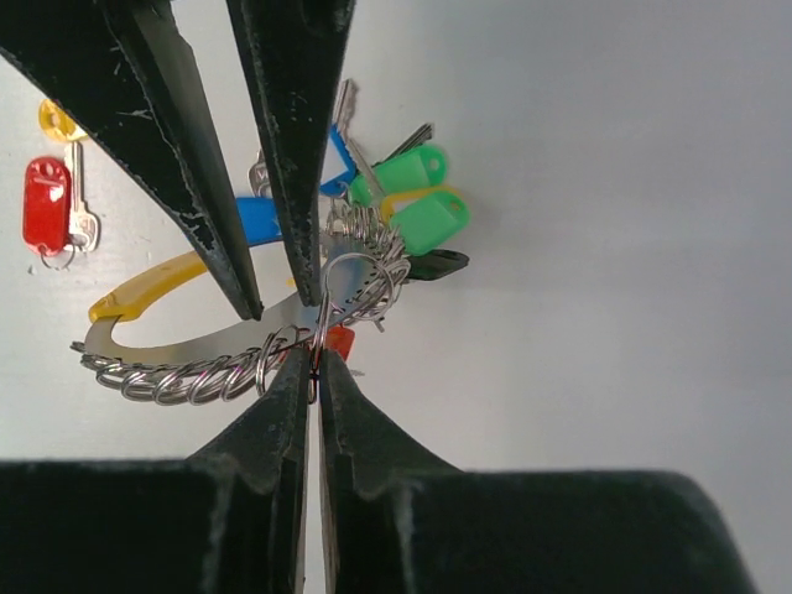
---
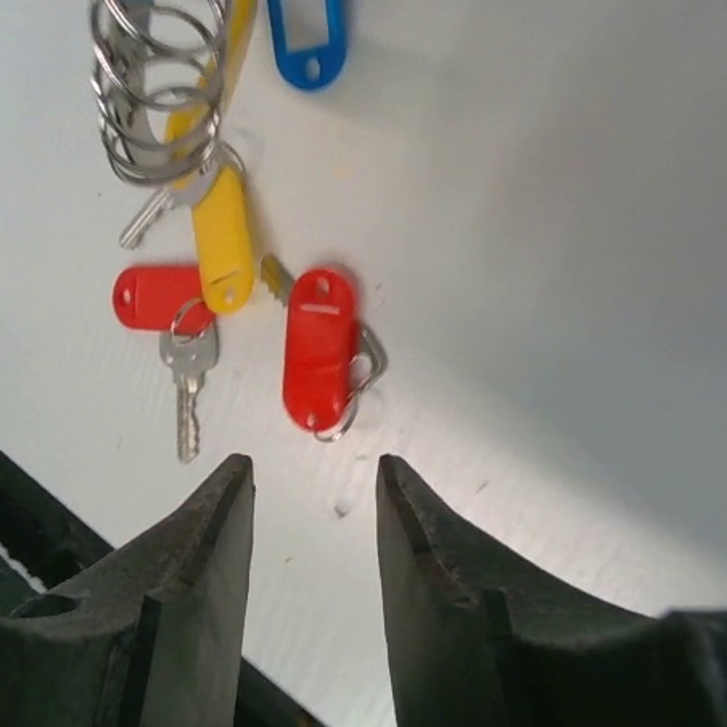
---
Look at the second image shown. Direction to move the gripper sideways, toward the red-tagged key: left.
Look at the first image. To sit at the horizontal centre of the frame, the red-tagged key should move right.
